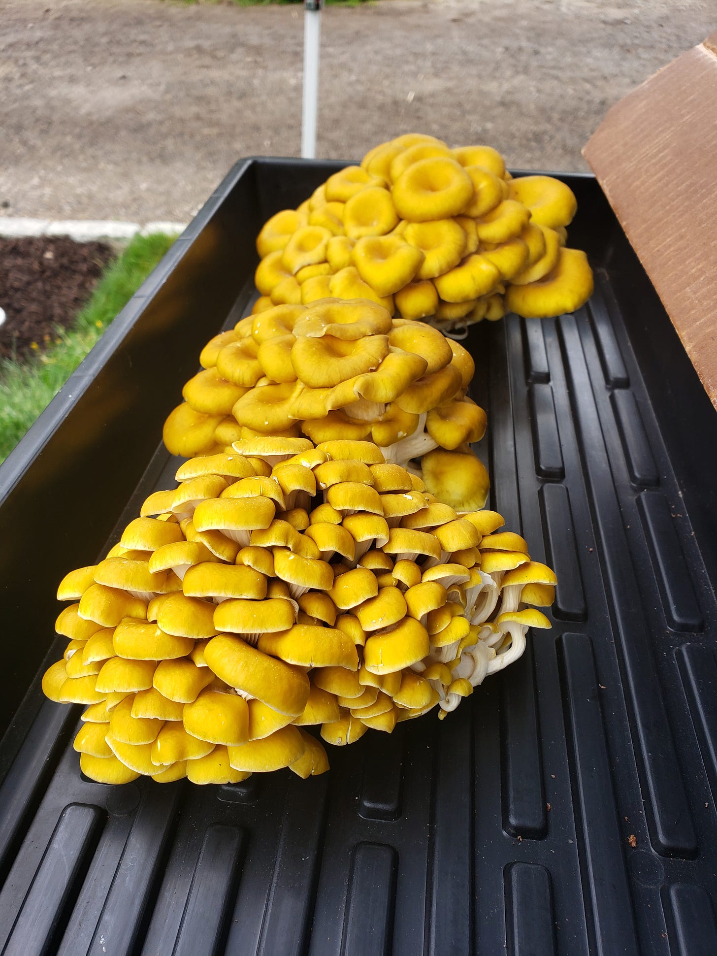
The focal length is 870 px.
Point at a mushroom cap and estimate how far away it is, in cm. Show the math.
Location: (258, 674)
Edges: (207, 645), (306, 701)
Span in pixels = √((306 - 207)² + (701 - 645)²) = 114 px
Actual span ≈ 3.8 cm
Distance = focal length · actual span / span in pixels = 870 · 3.8 / 114 = 29.0 cm
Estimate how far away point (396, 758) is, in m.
0.37
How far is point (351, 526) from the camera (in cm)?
32.2
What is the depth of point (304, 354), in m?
0.39
